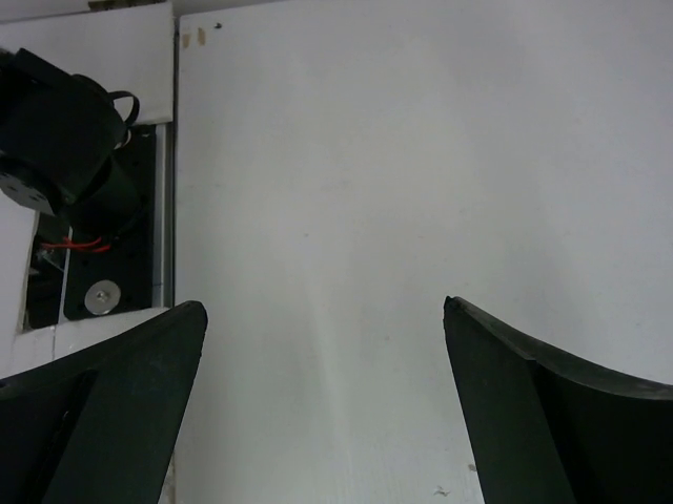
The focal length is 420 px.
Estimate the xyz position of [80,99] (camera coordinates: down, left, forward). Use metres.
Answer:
(-0.101, 0.168, 0.267)

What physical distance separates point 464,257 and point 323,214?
127mm

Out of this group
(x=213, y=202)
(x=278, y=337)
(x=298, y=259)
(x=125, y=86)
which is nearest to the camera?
(x=278, y=337)

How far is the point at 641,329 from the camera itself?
0.314 metres

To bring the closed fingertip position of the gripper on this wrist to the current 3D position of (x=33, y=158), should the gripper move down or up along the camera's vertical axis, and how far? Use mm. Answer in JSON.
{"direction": "up", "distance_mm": 78}

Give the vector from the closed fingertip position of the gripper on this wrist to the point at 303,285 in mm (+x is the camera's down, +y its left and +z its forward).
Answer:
(6, 24, 195)

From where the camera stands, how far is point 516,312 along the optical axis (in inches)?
12.79

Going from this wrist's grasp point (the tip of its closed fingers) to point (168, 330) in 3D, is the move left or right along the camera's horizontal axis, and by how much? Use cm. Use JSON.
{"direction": "left", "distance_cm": 4.4}

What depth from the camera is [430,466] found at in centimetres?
28.2

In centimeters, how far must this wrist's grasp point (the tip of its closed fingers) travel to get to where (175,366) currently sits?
5.3

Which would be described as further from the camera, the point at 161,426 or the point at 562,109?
the point at 562,109

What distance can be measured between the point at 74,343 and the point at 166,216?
0.129 meters

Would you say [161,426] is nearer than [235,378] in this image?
Yes

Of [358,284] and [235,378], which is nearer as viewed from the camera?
[235,378]

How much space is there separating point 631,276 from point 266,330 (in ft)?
0.974

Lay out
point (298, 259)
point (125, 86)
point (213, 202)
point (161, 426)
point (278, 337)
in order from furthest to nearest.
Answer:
1. point (125, 86)
2. point (213, 202)
3. point (298, 259)
4. point (278, 337)
5. point (161, 426)

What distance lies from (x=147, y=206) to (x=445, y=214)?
267 millimetres

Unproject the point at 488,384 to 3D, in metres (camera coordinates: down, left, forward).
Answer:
(0.033, -0.038, 0.106)

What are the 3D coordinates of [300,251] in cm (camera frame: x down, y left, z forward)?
(-0.3, 3.3, 35.7)

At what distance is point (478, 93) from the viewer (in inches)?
16.70

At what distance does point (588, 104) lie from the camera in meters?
0.410

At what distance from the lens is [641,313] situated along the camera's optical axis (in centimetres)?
31.9

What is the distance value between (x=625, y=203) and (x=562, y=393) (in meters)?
0.367

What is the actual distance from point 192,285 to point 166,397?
24.4 centimetres

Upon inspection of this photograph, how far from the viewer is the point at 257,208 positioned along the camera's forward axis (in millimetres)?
379

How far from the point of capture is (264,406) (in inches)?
11.99

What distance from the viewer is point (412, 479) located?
279 millimetres
